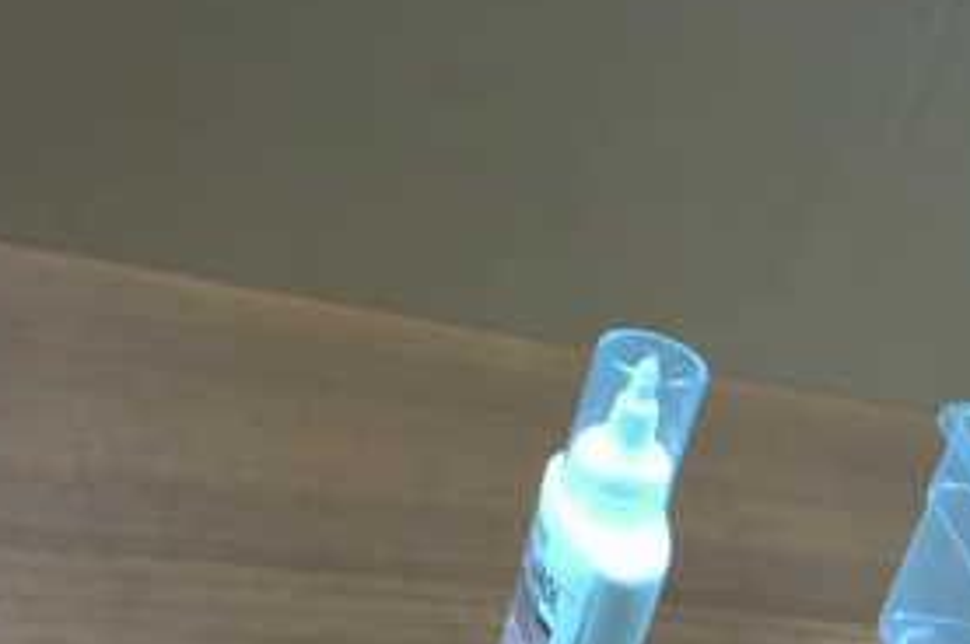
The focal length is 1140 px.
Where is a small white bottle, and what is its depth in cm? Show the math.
Pixel: (600, 551)
Endpoints: (527, 554), (659, 590)
Span in the image = √((659 - 527)² + (590 - 554)²) = 137 px
True span ≈ 3.7 cm
Depth = focal length × true span / span in the image = 1140 × 3.7 / 137 = 30.8 cm
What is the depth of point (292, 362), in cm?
52.7
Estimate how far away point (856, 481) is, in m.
0.58
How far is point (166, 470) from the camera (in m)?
0.43
